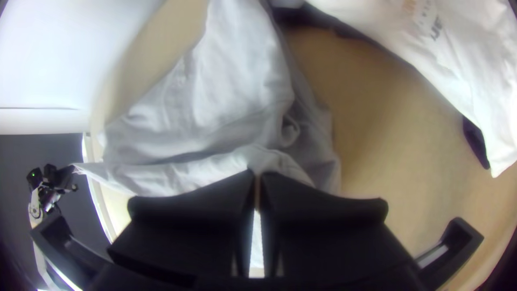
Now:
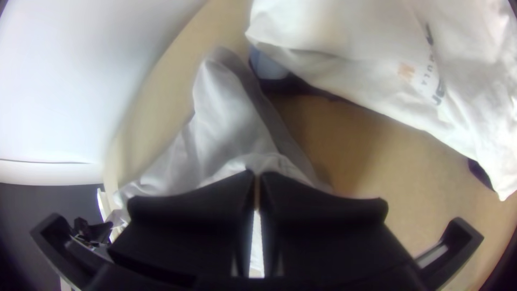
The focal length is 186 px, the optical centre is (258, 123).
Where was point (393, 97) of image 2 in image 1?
[397, 32]
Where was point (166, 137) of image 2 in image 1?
[166, 65]
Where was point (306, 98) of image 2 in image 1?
[316, 31]
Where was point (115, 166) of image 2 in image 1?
[105, 105]
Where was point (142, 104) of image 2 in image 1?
[145, 37]
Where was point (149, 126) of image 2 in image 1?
[149, 57]
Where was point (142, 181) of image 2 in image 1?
[131, 112]
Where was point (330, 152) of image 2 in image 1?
[333, 82]
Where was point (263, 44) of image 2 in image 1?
out of view
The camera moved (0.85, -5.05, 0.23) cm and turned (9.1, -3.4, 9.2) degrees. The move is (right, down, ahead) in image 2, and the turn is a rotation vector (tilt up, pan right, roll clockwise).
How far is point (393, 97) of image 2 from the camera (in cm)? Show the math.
Same point in image 1: (397, 32)
Lens distortion: too large to triangulate
Estimated depth ≈ 9.7 cm
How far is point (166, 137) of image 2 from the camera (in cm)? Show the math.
Same point in image 1: (166, 65)
Lens distortion: too large to triangulate
Estimated depth ≈ 28.1 cm
